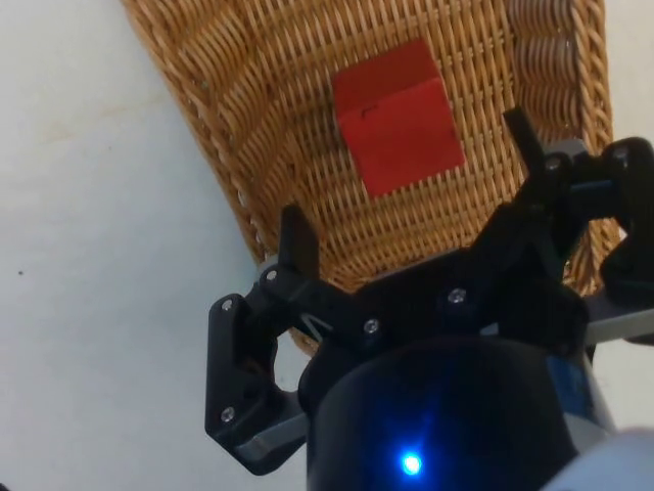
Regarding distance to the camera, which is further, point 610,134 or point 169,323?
point 169,323

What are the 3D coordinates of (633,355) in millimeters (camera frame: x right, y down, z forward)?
(237, 77, 489)

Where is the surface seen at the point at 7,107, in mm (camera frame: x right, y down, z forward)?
(-179, -83, 350)

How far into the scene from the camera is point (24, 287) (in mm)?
431

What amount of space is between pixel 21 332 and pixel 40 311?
2.9 centimetres

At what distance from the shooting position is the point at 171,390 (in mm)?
501

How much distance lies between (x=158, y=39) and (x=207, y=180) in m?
0.123

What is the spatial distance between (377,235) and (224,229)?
0.327 feet

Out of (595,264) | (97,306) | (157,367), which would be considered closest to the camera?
(595,264)

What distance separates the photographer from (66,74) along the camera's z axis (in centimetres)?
33.8

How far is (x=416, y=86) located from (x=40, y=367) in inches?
14.46

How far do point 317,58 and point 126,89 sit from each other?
0.108 meters

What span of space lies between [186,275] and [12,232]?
0.111 meters

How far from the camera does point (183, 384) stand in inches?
19.55

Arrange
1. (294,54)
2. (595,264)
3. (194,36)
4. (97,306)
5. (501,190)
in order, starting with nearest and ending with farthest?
(194,36) < (294,54) < (595,264) < (501,190) < (97,306)

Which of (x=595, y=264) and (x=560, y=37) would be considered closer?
(x=560, y=37)

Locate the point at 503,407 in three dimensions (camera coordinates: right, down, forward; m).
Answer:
(0.030, 0.026, 0.107)

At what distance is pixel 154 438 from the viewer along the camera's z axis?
21.21 inches

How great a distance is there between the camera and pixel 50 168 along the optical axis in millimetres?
374

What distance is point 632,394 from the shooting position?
51.8 centimetres

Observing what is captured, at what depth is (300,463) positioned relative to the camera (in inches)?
22.24

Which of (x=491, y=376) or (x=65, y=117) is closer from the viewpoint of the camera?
(x=491, y=376)

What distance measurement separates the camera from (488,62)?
1.075 feet
